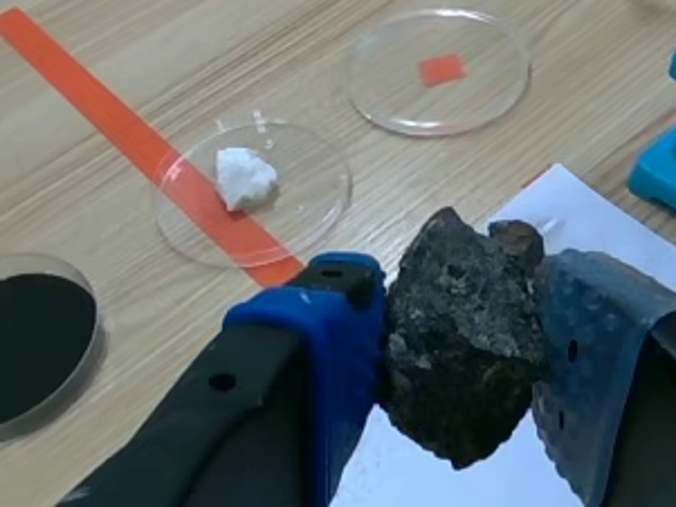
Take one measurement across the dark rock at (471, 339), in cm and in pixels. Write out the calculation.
True size ≈ 2.1 cm
Edge pixels: (388, 332), (544, 346)
Size in the image = √((544 - 388)² + (346 - 332)²) = 157 px
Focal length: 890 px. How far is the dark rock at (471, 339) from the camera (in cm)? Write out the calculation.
Distance from the camera = focal length · true size / size in the image = 890 · 2.1 / 157 = 11.9 cm
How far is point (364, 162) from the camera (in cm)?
41.3
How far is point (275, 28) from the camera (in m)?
0.48
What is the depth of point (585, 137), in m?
0.41
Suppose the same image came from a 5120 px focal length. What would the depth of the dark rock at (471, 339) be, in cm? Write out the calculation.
Distance from the camera = focal length · true size / size in the image = 5120 · 2.1 / 157 = 68.5 cm
